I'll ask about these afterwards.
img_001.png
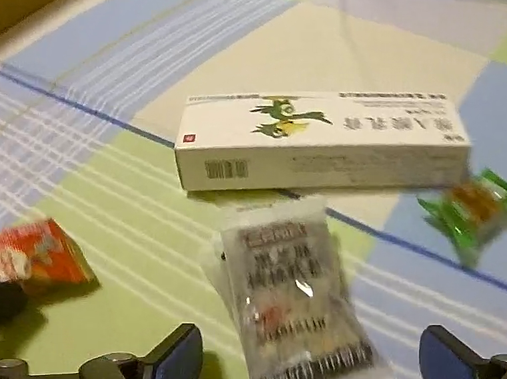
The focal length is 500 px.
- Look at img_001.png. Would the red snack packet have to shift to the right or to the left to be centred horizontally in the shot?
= right
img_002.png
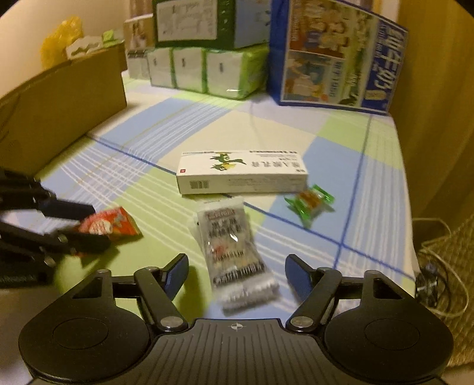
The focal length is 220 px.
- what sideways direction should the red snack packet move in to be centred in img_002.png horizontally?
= right
